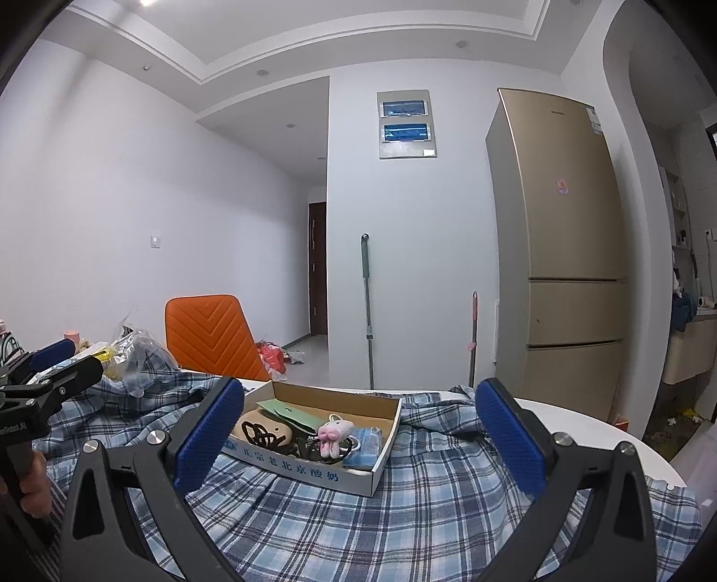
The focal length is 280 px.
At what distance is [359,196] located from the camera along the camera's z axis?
58.34 inches

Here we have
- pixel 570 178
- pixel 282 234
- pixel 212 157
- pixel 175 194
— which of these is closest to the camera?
pixel 570 178

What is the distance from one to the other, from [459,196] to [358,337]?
0.96 m

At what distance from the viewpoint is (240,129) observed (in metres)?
2.12

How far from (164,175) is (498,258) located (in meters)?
2.35

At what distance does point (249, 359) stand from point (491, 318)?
3.969ft

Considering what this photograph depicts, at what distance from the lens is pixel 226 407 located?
93mm

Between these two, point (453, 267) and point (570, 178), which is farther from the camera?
point (453, 267)

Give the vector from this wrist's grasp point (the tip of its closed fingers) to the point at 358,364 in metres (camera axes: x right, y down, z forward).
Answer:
(0.008, 0.337, 1.410)

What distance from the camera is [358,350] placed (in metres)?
1.53

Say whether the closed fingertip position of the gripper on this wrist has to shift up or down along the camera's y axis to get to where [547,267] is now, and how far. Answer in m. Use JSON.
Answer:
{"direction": "up", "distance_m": 0.154}

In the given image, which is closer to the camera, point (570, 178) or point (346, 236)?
point (570, 178)

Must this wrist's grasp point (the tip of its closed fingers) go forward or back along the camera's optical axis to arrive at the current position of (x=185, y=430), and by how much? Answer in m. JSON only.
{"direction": "back", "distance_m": 0.059}

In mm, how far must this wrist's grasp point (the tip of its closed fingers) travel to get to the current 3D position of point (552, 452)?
92

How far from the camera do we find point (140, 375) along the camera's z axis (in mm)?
341

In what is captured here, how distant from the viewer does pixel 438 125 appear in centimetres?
133.3

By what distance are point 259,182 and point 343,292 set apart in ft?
7.32

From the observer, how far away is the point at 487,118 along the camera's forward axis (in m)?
1.26

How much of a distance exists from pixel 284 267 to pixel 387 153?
255.5cm

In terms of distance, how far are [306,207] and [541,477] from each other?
15.160 feet

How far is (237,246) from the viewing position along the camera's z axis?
2623mm

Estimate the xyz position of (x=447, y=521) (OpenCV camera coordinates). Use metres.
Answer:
(0.088, 0.215, 0.190)

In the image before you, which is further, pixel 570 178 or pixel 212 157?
pixel 212 157

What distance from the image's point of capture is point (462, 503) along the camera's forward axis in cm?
21.2

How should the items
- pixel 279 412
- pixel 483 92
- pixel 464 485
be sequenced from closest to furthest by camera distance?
1. pixel 464 485
2. pixel 279 412
3. pixel 483 92

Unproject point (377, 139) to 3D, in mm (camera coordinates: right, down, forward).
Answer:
(123, -943, 1424)

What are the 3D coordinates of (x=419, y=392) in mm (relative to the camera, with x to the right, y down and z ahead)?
(128, 192, 535)
